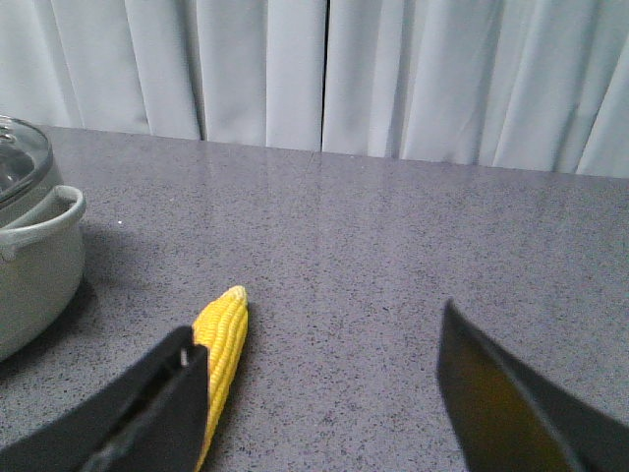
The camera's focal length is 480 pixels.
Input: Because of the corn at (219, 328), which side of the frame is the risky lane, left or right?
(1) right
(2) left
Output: 2
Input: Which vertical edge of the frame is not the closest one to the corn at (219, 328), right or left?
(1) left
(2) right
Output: 2
